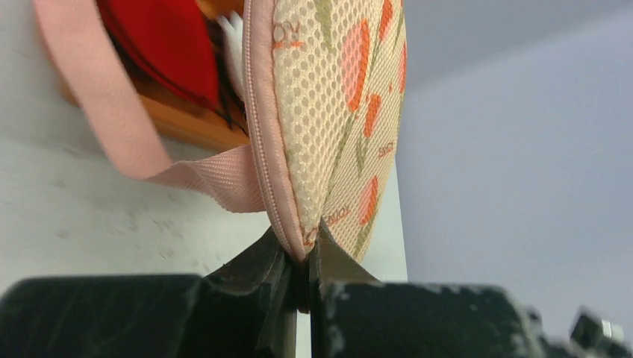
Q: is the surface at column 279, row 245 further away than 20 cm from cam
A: Nope
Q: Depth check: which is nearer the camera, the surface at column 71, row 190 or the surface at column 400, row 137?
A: The surface at column 71, row 190
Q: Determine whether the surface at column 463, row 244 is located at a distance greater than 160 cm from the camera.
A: Nope
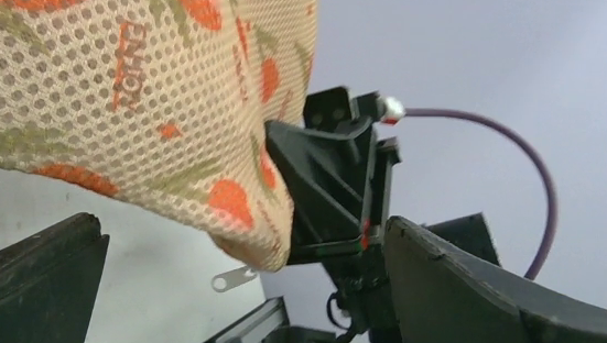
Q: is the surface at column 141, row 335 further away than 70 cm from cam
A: Nope
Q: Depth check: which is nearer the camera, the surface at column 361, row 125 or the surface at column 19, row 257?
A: The surface at column 19, row 257
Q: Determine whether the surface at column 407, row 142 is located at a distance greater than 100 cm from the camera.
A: Nope
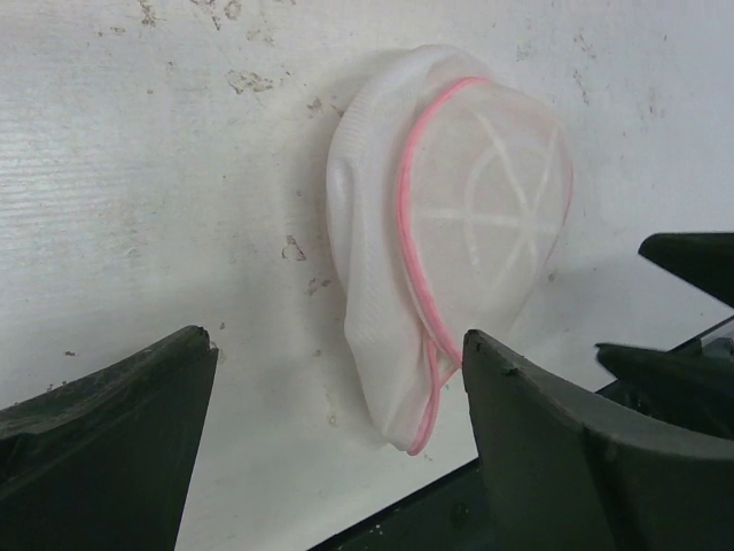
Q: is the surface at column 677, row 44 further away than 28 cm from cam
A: Yep
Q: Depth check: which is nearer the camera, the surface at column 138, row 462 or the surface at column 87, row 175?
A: The surface at column 138, row 462
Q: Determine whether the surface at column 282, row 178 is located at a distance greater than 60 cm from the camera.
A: Nope
